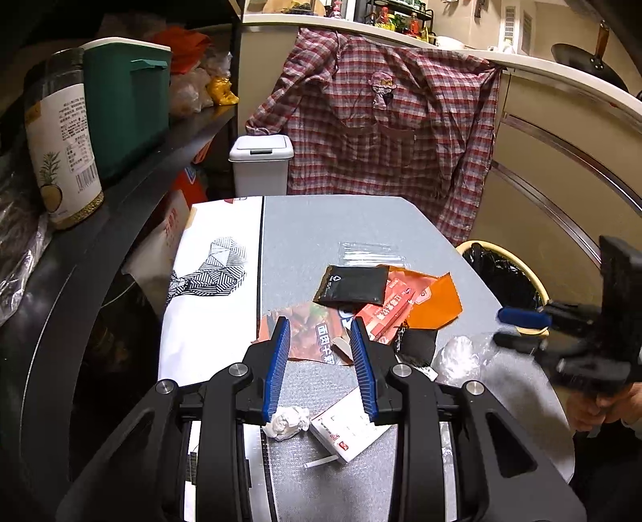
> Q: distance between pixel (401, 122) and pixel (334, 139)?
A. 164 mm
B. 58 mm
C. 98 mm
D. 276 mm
D
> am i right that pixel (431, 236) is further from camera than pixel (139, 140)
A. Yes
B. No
A
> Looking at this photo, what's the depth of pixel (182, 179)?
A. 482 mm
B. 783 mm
A
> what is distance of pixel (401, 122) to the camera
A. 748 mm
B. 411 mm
A
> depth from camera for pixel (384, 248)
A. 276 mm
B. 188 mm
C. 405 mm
C
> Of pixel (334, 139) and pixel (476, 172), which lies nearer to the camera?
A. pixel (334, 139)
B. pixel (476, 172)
B
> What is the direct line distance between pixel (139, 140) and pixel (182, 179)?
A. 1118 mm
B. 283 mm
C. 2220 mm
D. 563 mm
B
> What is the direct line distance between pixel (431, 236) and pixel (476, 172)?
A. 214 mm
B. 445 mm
B
